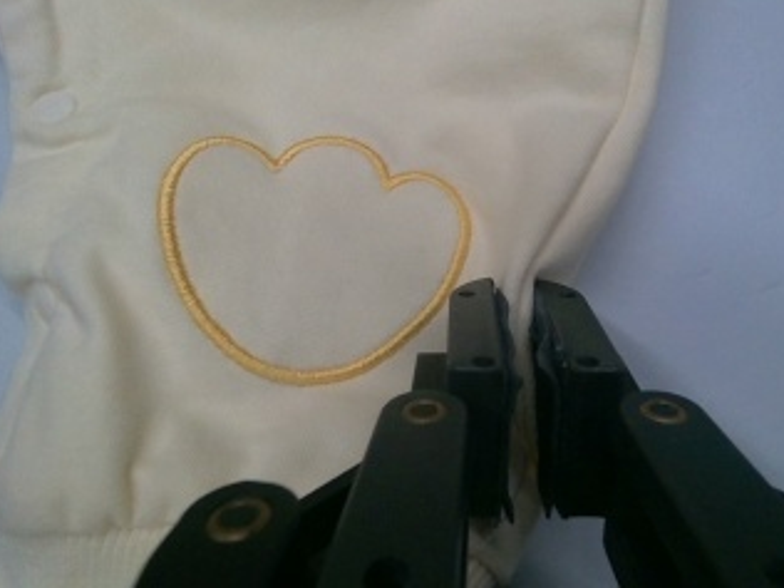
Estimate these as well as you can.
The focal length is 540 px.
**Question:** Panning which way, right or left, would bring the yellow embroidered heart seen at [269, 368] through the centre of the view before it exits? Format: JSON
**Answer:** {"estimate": "left"}

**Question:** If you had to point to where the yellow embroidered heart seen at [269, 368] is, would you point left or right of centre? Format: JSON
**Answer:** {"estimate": "left"}

